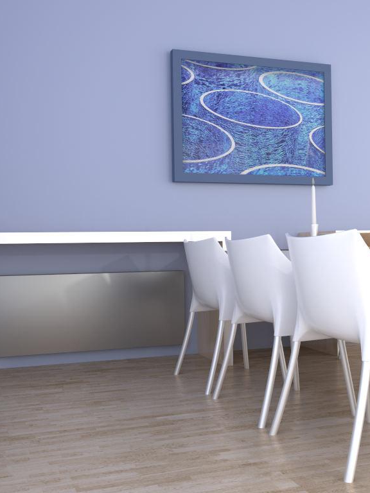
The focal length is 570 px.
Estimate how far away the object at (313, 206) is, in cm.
271.3
